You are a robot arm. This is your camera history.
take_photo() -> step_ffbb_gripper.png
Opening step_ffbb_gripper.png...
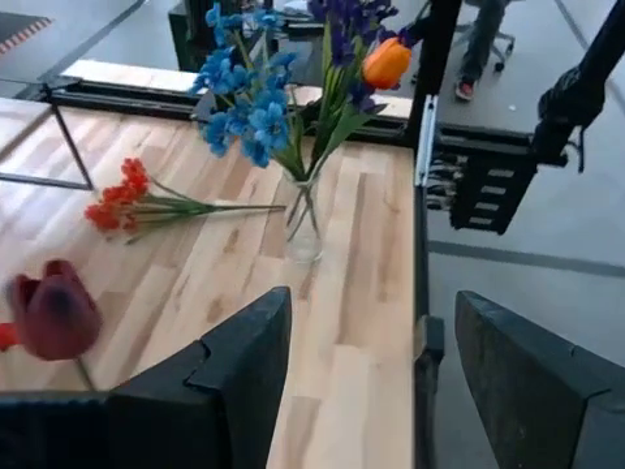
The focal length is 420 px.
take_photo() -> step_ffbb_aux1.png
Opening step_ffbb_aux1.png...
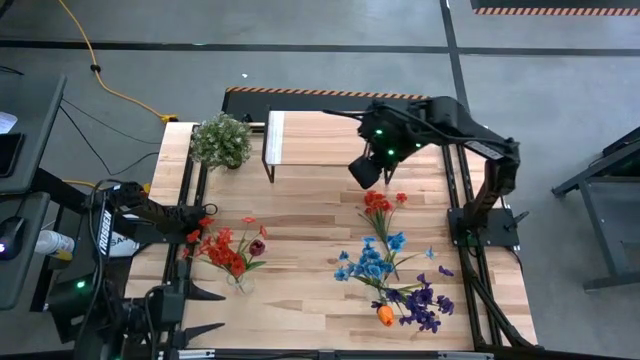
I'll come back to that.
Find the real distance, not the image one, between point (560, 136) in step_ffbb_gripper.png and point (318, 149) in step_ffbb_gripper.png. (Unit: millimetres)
497 mm.
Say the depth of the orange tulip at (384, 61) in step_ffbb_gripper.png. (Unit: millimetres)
375 mm.
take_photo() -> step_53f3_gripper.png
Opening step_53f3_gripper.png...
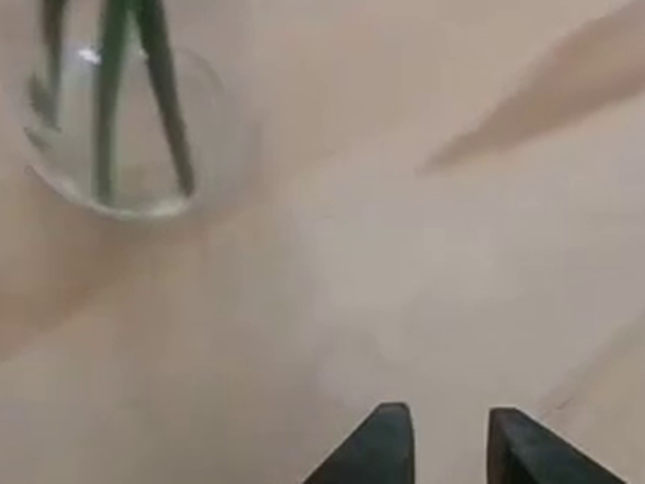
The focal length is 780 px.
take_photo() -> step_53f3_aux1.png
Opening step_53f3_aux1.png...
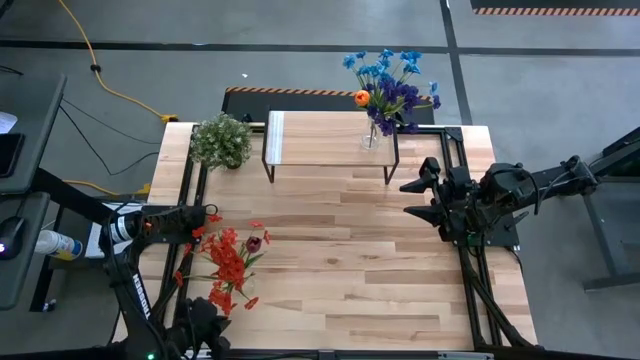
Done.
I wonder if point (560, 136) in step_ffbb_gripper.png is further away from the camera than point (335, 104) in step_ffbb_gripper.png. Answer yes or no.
Yes.
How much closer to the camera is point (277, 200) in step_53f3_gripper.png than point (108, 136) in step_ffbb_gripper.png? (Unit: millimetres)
583 mm.
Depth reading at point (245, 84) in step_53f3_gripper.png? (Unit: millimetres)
217 mm.
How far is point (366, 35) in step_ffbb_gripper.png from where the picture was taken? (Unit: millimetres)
399 mm.
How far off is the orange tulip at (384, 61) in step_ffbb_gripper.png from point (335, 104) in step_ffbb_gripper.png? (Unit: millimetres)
84 mm.
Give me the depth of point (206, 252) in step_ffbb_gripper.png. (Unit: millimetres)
607 mm.
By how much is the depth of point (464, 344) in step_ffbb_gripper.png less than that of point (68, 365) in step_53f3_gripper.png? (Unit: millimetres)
87 mm.
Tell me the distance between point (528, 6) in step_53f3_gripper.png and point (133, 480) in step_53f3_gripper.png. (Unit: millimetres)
181 mm.
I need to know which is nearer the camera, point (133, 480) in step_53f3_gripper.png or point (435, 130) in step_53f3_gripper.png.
Point (133, 480) in step_53f3_gripper.png.
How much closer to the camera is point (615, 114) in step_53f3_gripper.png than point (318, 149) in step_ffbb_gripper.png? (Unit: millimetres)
249 mm.
